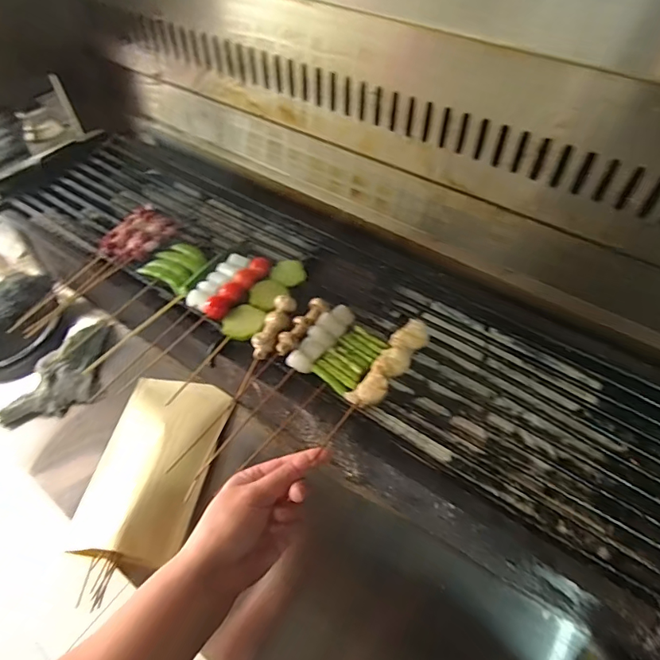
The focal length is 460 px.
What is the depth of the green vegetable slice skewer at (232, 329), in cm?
52.5
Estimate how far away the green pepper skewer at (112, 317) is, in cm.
55.6
